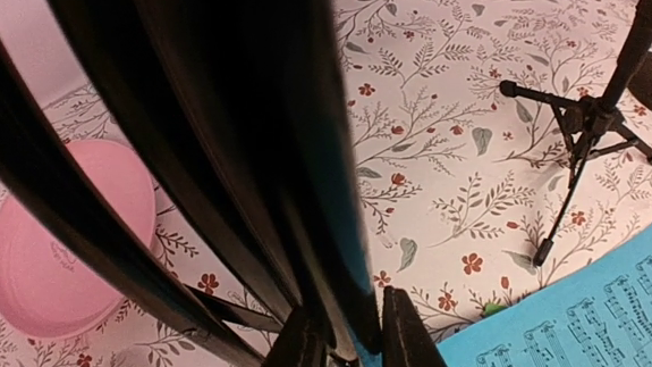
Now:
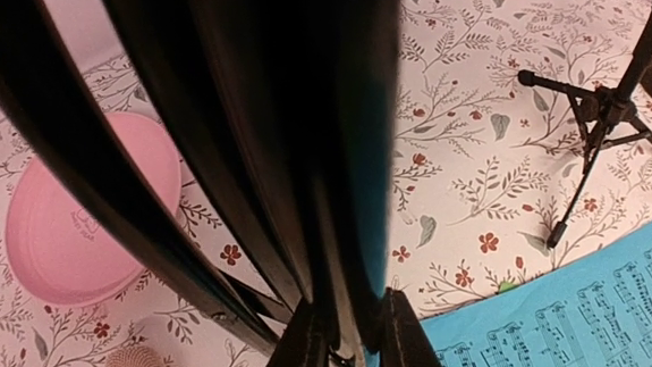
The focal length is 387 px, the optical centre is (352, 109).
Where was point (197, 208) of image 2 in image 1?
[174, 236]
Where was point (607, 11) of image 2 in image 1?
[590, 14]
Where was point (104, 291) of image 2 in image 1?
[85, 322]
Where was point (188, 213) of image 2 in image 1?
[165, 241]
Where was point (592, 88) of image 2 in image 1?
[577, 96]
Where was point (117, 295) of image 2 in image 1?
[98, 327]
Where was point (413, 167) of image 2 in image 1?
[392, 188]
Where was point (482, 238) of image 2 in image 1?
[465, 259]
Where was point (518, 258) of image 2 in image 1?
[504, 278]
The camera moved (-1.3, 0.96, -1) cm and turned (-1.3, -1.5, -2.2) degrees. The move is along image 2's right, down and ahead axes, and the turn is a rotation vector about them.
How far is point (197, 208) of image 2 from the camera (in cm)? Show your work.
Same point in image 1: (174, 236)
Lens distortion: too large to triangulate
Estimated depth ≈ 30.1 cm
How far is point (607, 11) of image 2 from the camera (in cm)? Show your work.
Same point in image 1: (590, 14)
Lens distortion: too large to triangulate
Estimated depth ≈ 48.5 cm
